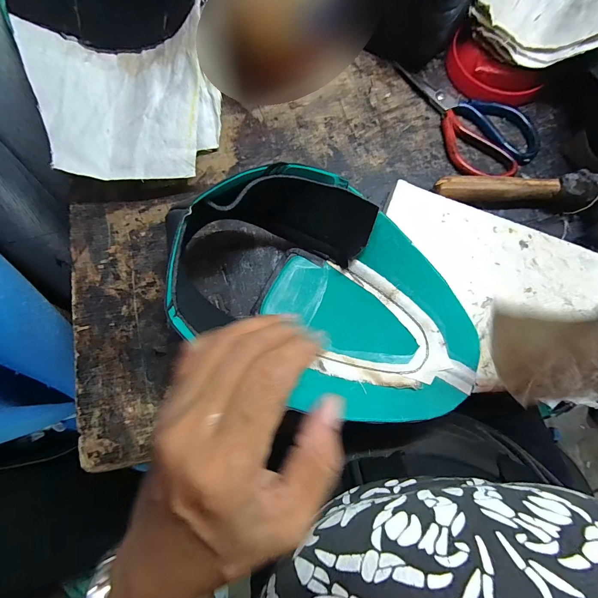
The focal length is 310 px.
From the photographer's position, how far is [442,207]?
314 millimetres

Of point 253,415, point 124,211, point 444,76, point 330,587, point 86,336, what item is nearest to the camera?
point 253,415

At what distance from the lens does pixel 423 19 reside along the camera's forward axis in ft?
1.054

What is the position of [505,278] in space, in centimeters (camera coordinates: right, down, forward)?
(19.7, -2.0, 29.6)

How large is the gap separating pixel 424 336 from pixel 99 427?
0.296 m

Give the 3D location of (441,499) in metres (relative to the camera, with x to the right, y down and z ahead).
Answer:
(0.084, 0.118, 0.184)

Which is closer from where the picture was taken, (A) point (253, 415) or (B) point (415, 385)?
(A) point (253, 415)

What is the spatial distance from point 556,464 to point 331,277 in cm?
39.2

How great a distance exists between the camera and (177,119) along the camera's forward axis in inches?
11.89

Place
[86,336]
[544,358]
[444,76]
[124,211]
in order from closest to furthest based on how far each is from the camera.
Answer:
1. [544,358]
2. [86,336]
3. [124,211]
4. [444,76]

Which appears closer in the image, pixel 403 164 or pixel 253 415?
pixel 253 415

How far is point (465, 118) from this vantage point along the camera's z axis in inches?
14.41

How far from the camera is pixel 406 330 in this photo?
0.265 meters

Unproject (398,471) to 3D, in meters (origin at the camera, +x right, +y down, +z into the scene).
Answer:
(0.087, 0.152, 0.273)

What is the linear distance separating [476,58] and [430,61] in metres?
0.054

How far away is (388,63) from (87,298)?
0.439 m

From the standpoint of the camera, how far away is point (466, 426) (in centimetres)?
34.3

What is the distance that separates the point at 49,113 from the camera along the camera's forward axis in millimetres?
305

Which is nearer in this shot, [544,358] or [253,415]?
[253,415]

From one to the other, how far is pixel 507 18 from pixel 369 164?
23.1 cm

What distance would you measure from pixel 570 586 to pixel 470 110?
415 millimetres

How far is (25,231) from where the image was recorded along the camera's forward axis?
1.315 feet

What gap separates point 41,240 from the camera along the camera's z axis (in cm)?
42.0
